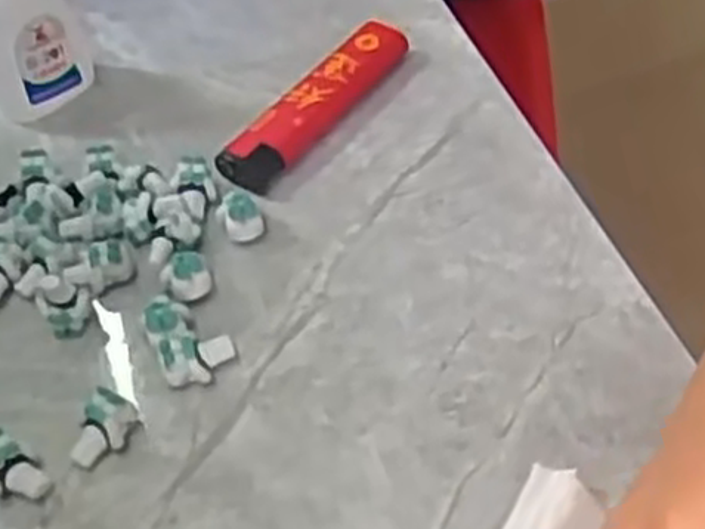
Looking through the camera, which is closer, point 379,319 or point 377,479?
point 377,479

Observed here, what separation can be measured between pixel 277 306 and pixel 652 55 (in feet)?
6.073

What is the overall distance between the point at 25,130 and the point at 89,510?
14.7 cm

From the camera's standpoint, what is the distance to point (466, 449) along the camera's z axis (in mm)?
265

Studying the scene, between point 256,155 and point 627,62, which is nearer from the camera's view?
point 256,155

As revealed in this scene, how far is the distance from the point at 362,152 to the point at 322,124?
0.053 feet

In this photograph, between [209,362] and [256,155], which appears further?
[256,155]

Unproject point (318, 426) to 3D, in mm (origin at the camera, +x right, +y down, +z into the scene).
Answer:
(-9, 41, 276)

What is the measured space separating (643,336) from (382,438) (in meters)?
0.074

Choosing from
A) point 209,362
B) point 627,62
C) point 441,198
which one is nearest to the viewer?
point 209,362

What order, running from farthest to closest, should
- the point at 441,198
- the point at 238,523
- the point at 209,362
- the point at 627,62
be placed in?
the point at 627,62 → the point at 441,198 → the point at 209,362 → the point at 238,523

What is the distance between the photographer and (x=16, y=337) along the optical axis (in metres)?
0.306

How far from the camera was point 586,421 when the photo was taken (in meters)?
0.266

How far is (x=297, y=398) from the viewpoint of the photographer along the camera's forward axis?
0.924ft

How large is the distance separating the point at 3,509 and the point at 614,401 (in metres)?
0.153

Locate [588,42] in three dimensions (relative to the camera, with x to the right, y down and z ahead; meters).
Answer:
(0.427, -0.402, 1.922)

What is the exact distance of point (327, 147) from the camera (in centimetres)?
34.1

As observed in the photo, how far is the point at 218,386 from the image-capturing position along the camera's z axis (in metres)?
0.286

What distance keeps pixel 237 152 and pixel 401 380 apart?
96 millimetres

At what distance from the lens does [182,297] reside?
0.302 m

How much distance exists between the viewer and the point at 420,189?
0.325 meters

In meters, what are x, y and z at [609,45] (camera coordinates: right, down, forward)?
(0.472, -0.403, 1.947)

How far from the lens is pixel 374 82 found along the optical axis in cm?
35.6
